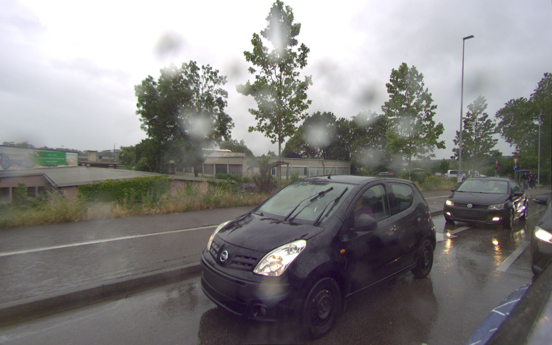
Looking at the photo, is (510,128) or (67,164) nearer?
(67,164)

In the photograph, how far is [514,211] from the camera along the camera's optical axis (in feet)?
26.2

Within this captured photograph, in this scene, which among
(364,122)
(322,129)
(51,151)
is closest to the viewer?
(51,151)

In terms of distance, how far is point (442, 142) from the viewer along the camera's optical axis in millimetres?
19580

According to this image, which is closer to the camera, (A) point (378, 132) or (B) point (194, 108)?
(B) point (194, 108)

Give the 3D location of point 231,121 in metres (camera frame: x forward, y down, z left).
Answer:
(38.53, -6.25, 5.49)

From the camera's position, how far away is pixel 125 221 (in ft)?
22.0

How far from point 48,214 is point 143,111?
26.8 meters

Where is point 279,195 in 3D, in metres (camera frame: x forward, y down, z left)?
(3.97, 0.35, -0.10)

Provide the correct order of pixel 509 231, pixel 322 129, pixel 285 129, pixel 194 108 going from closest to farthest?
pixel 509 231 < pixel 285 129 < pixel 194 108 < pixel 322 129

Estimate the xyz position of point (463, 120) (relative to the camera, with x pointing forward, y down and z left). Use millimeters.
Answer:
(23696, -3891, -15836)

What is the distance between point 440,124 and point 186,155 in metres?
25.5

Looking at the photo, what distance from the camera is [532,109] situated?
46.0 m

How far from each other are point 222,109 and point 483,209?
112 feet

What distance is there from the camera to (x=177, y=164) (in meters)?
39.2

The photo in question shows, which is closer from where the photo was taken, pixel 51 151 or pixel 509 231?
pixel 509 231

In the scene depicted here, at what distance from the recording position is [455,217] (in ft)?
27.1

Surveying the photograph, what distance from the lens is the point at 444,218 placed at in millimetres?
8926

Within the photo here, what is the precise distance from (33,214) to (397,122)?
20958mm

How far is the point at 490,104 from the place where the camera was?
2615 centimetres

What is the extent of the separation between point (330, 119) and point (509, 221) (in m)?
67.6

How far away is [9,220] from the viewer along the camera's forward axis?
19.2 feet

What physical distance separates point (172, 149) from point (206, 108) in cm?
859
